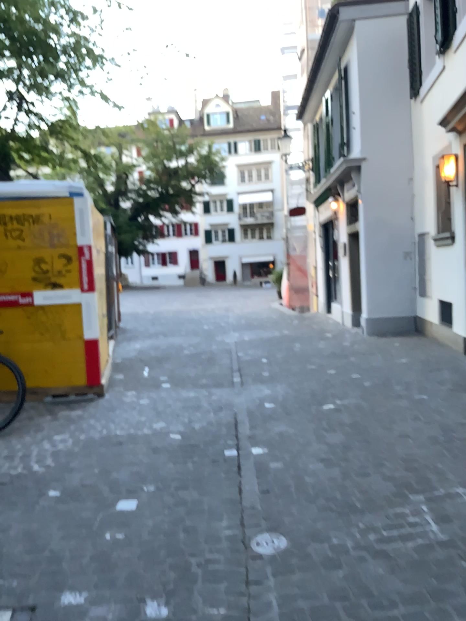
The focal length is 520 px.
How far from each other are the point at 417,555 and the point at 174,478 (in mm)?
1650

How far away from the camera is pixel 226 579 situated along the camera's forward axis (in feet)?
7.39

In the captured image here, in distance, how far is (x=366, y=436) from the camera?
12.8ft

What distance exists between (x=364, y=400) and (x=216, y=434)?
4.87 ft

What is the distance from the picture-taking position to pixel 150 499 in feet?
10.2

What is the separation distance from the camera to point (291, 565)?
2.32m

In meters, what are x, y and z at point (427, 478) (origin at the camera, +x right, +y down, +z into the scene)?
(1.14, 1.02, 3.06)

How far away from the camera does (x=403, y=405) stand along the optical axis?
15.1 ft

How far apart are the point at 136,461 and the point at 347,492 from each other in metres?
1.57

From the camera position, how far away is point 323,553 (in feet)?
7.83

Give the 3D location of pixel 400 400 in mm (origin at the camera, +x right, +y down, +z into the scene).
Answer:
(1534, 880, 4770)

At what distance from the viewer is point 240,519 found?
2.80 metres

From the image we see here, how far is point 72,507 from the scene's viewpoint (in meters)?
3.04

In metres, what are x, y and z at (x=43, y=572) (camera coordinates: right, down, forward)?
(-0.85, 1.21, 2.35)

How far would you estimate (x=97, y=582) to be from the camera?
2.26 meters
